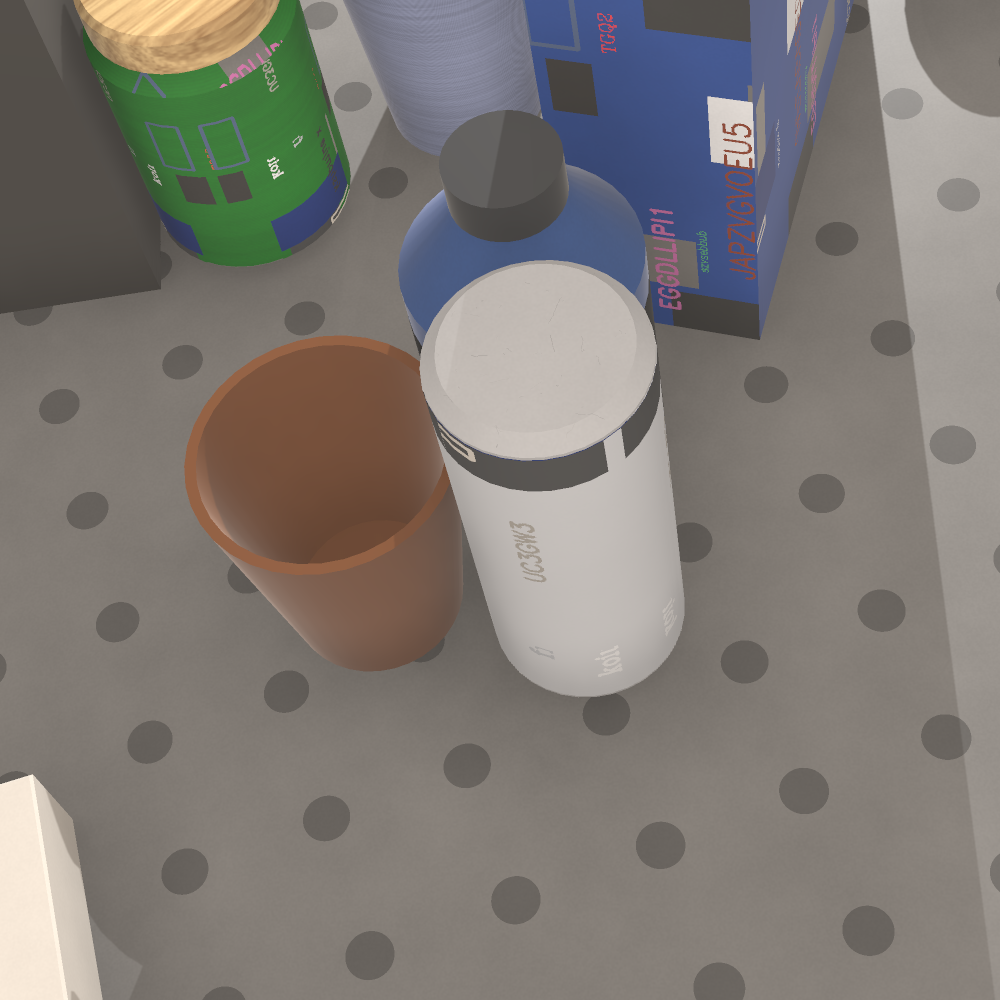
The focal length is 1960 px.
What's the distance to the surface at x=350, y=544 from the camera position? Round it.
57 cm
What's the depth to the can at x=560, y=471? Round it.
43 cm
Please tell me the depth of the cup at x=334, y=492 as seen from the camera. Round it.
56 cm
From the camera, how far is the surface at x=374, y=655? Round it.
54 cm
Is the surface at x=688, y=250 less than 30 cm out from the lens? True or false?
false
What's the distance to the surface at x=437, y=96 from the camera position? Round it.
61 cm
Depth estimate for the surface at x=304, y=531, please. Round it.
56 cm
